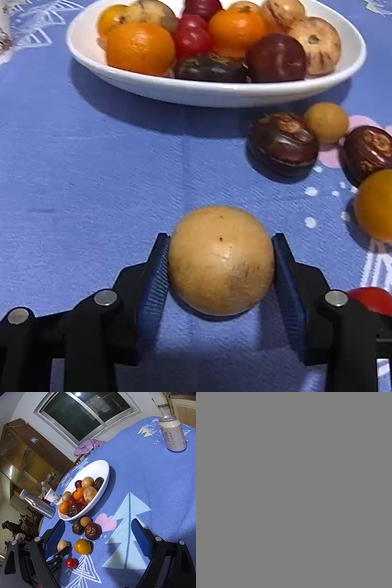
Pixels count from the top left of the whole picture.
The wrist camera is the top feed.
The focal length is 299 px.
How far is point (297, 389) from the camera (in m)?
0.092
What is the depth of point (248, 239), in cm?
10.3
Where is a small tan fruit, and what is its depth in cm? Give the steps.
Location: (326, 122)
Edges: (316, 103), (340, 139)
Apparent span = sqrt((340 - 316)^2 + (139 - 103)^2) = 43 px
True span ≈ 2.6 cm
Distance from the camera = focal length * true span / apparent span = 299 * 2.6 / 43 = 18.1 cm
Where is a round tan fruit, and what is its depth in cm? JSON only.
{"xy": [221, 260], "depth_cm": 9.7}
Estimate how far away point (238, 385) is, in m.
0.093
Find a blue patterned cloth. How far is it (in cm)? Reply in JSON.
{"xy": [7, 199], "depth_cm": 13.8}
